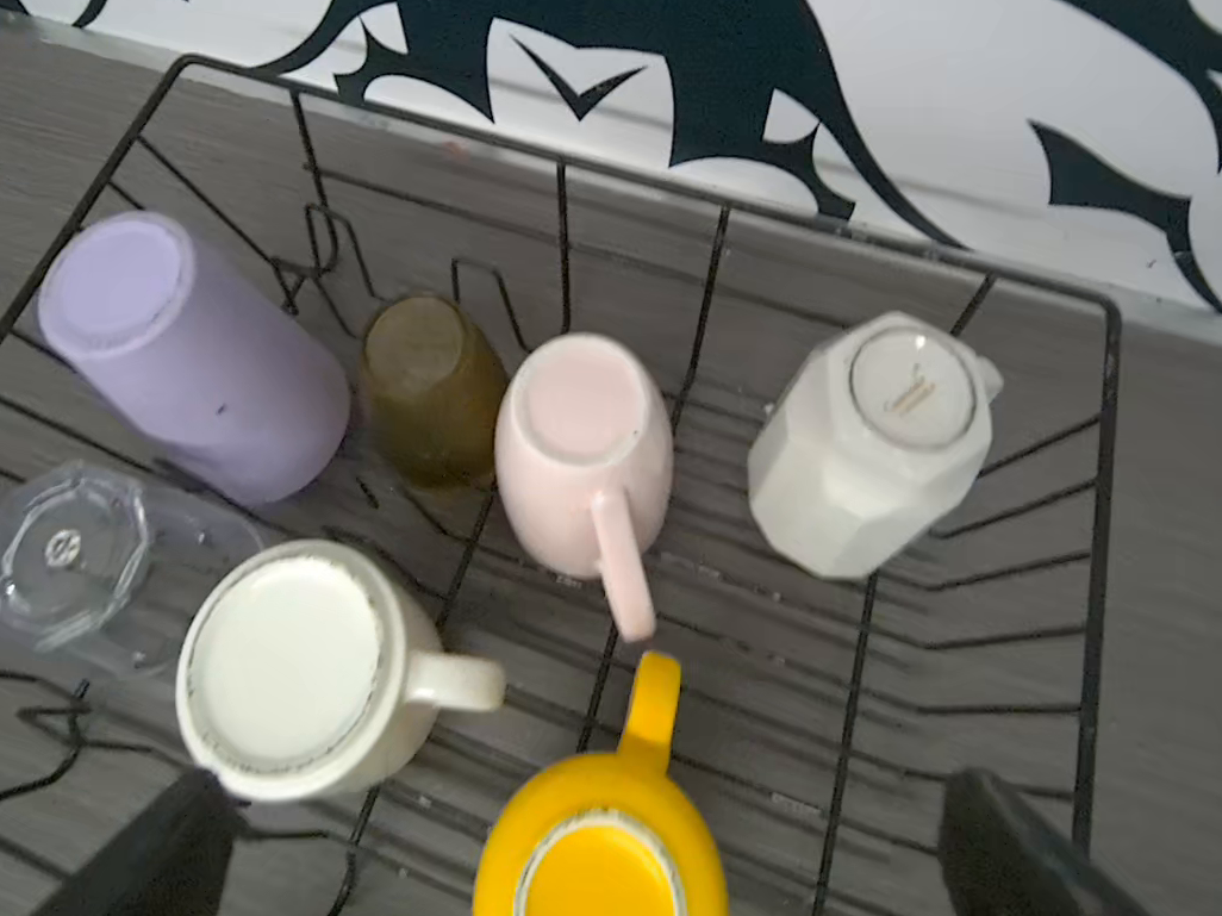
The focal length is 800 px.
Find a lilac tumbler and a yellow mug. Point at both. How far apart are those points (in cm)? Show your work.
Lilac tumbler: pixel (185, 347), depth ≈ 30.3 cm
Yellow mug: pixel (598, 877), depth ≈ 24.3 cm
Offset across the image ≈ 21.7 cm
Depth offset = 30.3 - 24.3 = 6.0 cm
Straight-line distance = √(offset across the image² + depth offset²) = √(21.7² + 6.0²) = 22.5 cm
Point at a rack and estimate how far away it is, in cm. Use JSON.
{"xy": [876, 684], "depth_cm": 37.8}
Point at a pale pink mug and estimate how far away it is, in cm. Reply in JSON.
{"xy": [583, 450], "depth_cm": 29.4}
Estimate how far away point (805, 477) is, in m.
0.314
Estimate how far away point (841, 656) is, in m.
0.382
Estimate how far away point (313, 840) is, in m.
0.358
